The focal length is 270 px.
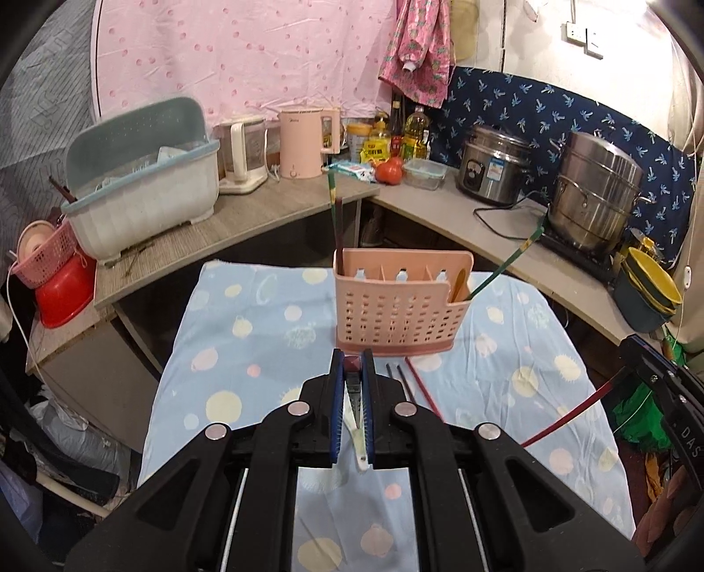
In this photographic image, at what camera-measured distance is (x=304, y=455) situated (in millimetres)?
62

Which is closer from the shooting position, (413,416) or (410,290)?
(413,416)

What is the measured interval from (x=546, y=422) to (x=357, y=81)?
1299 millimetres

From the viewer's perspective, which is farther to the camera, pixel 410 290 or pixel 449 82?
pixel 449 82

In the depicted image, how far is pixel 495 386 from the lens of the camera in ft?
1.138

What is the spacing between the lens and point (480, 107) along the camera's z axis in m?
0.884

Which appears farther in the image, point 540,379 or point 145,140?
point 145,140

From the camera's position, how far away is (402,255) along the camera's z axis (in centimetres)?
35.9

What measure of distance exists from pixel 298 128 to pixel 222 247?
0.454 m

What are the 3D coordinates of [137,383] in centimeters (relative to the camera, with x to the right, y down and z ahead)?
(-60.4, 27.5, 54.3)

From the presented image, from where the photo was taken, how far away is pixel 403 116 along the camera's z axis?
97.6 centimetres

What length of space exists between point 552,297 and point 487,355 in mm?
280

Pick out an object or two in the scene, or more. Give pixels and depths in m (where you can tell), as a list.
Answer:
- pink slotted utensil holder (396, 308): 0.335 m
- steel steamer pot (594, 193)
- dish rack (141, 185): 0.399 m
- red chopstick (567, 418)
- rice cooker (493, 166): 0.741 m
- pink kettle (303, 140): 0.742 m

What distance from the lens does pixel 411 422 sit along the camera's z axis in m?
0.067

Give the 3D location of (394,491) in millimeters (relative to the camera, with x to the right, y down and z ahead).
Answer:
(48, 236, 244)

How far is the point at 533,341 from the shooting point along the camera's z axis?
1.329 feet

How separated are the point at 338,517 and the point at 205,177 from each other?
662 millimetres

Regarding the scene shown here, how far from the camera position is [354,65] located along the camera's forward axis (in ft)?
2.851
